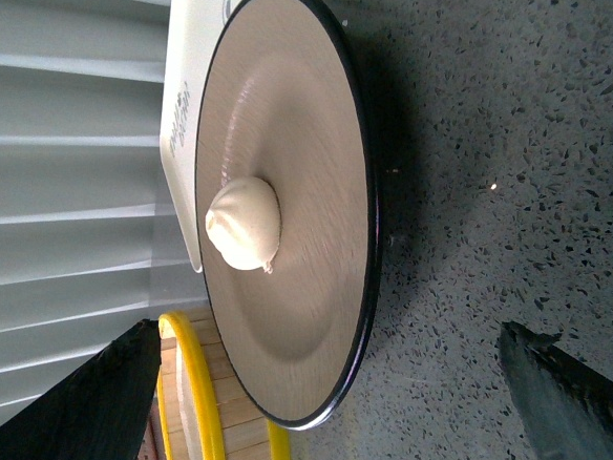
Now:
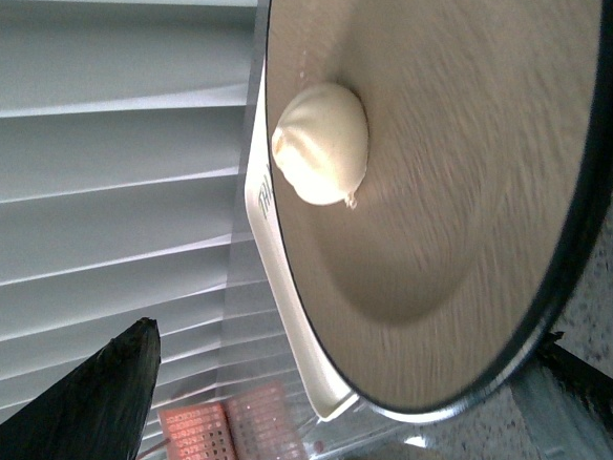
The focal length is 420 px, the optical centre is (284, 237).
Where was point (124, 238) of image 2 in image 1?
[60, 197]
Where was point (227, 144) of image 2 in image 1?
[151, 117]
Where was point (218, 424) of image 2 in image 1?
hidden
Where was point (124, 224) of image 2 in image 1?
[62, 184]
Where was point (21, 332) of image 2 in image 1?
out of view
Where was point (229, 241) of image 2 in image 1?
[153, 213]
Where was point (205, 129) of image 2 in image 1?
[133, 104]
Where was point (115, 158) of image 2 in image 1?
[60, 115]
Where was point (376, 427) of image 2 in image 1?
hidden
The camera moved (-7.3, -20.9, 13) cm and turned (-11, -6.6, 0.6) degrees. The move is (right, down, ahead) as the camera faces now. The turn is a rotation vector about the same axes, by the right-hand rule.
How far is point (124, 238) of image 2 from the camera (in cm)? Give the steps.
In image 1: (60, 197)
Lens distortion: small
With the camera's turn undone = (60, 197) rotated by (11, 6.6, -0.6) degrees = (111, 120)
Shift in y = 120 - 238 = -118 px
Pixels from centre = 120 - 237 = -117 px
Depth = (focal length · move down - pixels from centre · move ahead) / shift = (420 · (-20.9) - (-117) · 13) / (-118) = (-8778 - (-1521)) / (-118) = -7257 / (-118) = 61.5 cm
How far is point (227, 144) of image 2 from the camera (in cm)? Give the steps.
In image 1: (151, 117)
Lens distortion: small
With the camera's turn undone = (151, 117) rotated by (11, 6.6, -0.6) degrees = (193, 30)
Shift in y = 30 - 144 = -114 px
Pixels from centre = 30 - 237 = -207 px
Depth = (focal length · move down - pixels from centre · move ahead) / shift = (420 · (-20.9) - (-207) · 13) / (-114) = (-8778 - (-2691)) / (-114) = -6087 / (-114) = 53.4 cm
